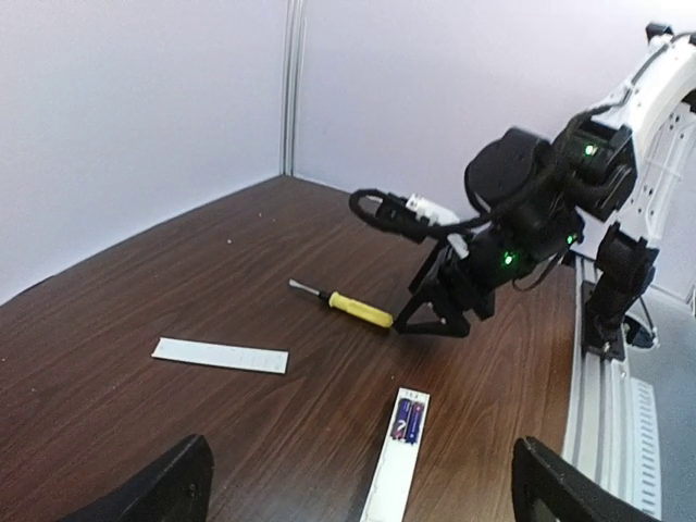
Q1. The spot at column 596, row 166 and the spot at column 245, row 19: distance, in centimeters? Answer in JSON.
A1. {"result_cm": 72.6}

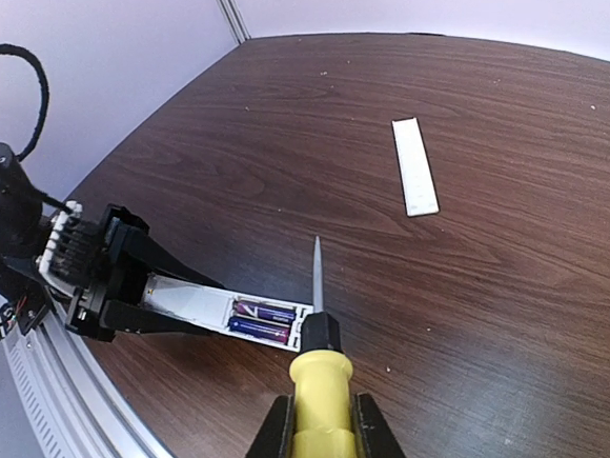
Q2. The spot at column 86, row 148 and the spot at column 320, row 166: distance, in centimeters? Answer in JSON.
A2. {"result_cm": 53.1}

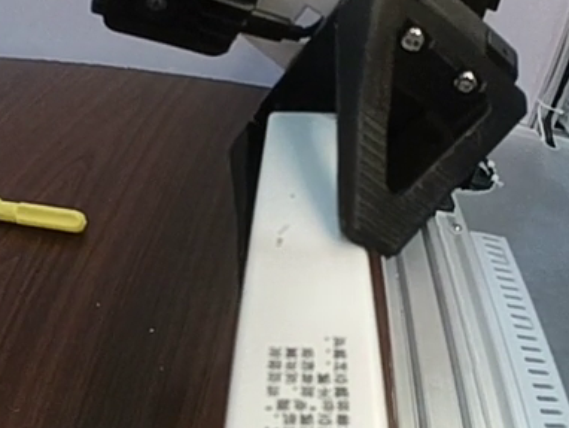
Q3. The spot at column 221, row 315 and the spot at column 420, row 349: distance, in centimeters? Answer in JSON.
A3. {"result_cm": 13.5}

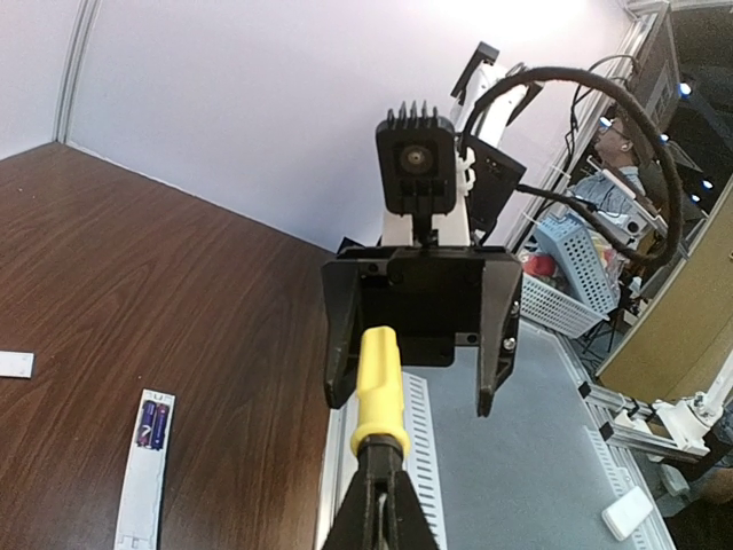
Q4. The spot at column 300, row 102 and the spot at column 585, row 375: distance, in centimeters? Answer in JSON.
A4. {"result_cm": 82.1}

